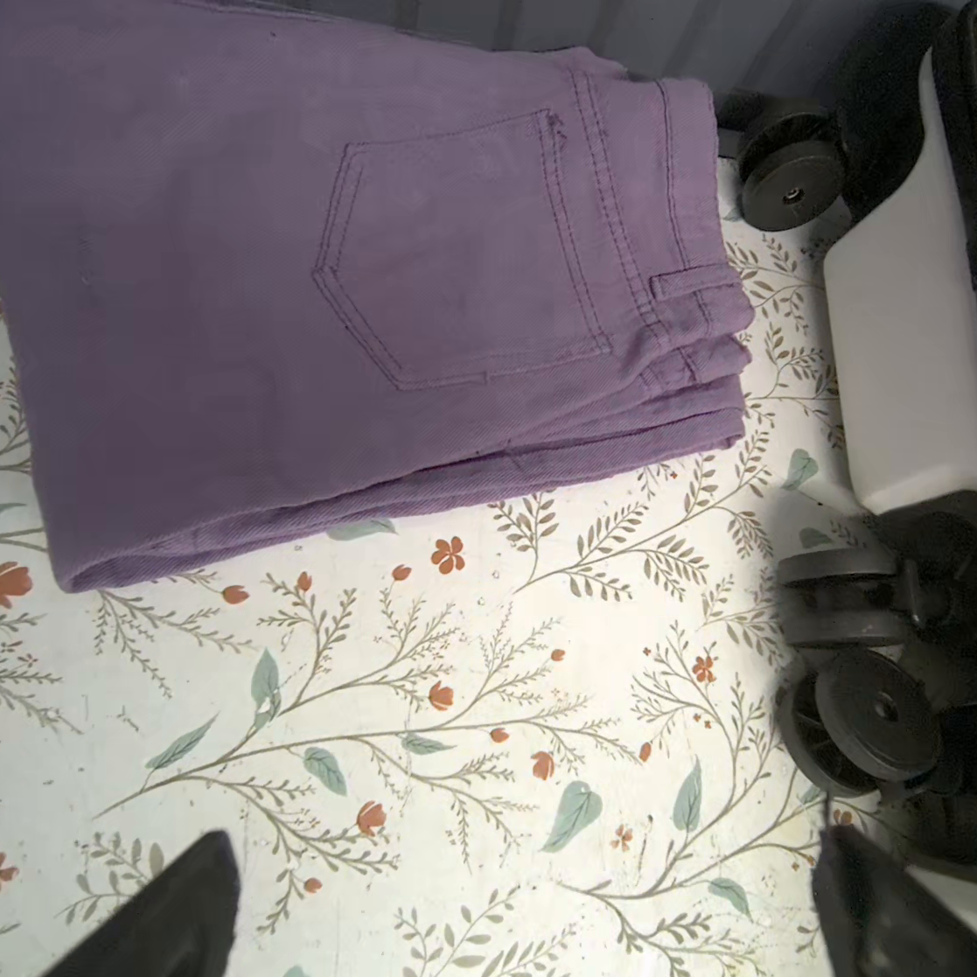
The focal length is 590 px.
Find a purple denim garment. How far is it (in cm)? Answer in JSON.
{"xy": [371, 286], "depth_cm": 27.7}
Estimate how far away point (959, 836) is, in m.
0.271
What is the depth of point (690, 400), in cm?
31.6
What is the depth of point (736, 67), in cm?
38.4
